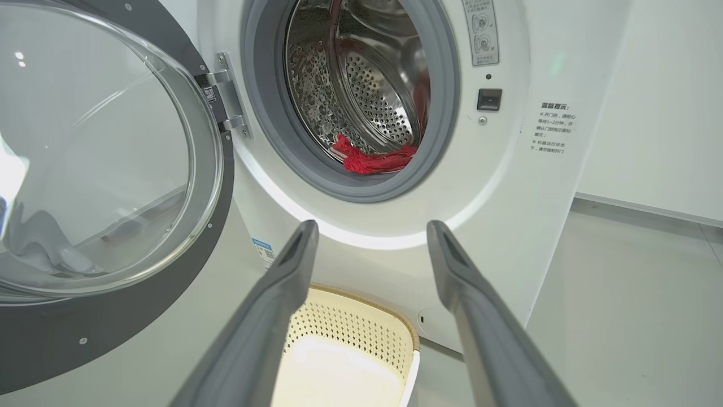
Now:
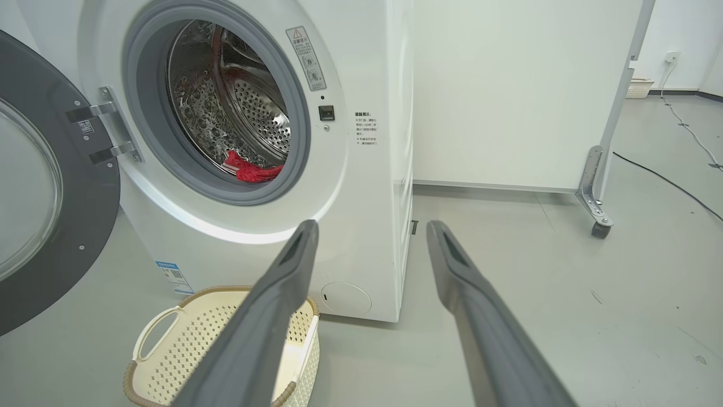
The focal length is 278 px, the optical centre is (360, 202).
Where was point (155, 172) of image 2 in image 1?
[262, 151]
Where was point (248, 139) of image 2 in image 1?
[353, 120]
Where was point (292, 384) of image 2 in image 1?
out of view
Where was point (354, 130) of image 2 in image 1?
[532, 129]
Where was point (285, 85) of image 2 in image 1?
[438, 57]
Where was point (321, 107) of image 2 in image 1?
[482, 91]
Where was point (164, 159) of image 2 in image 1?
[272, 138]
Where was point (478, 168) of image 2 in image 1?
[632, 183]
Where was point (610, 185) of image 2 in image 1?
out of view
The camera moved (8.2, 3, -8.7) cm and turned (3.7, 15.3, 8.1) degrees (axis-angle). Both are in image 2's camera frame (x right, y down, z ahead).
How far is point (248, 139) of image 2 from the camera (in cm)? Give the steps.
Same point in image 1: (353, 120)
Lens distortion: small
With the camera's turn undone = (353, 120) rotated by (-3.7, -15.3, -8.1) degrees = (267, 143)
Shift in x = 267 - 248 = 19 px
Pixels from centre = 267 - 360 = -93 px
Depth = (focal length * move right - pixels from centre * move ahead) / shift = (278 * 8.2 - (-93) * (-8.7)) / 19 = (2279.6 - 809.1) / 19 = 1470.5 / 19 = 77.4 cm
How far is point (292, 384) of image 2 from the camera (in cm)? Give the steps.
Same point in image 1: out of view, so can't triangulate
Depth ≈ 35.5 cm
